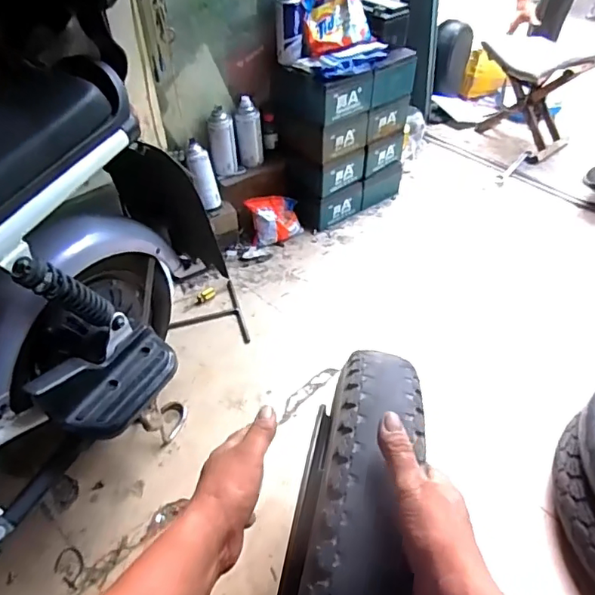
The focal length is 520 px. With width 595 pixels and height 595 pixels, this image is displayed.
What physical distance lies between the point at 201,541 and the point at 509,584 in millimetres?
670

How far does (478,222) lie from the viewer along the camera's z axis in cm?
146.1

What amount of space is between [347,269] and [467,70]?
47.21 inches

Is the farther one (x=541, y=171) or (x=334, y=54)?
(x=541, y=171)

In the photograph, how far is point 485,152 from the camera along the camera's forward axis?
1.736m

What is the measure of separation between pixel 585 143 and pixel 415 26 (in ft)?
2.543

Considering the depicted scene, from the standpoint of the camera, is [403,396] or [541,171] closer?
[403,396]

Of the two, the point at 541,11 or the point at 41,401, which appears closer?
the point at 41,401

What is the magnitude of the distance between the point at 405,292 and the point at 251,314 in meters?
0.386

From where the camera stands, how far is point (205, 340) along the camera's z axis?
1149mm

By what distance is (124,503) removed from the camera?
90.7 cm

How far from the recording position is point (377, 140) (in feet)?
4.512

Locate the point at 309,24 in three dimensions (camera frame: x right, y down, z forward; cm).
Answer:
(2.7, -62.7, 120.0)

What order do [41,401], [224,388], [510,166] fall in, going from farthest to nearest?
[510,166] → [224,388] → [41,401]

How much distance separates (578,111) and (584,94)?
0.420ft

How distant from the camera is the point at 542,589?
81.8cm

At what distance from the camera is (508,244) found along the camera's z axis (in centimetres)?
140.9

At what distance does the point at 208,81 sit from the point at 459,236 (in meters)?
0.764

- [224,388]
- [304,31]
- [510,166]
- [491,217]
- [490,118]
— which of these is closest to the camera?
[224,388]

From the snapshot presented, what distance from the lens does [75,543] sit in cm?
85.6

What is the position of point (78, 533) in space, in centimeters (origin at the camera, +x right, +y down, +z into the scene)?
(-36.3, 39.2, 86.7)

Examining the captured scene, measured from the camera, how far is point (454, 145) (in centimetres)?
178.2

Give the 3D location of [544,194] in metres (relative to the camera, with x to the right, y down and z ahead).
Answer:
(0.723, -0.302, 1.533)
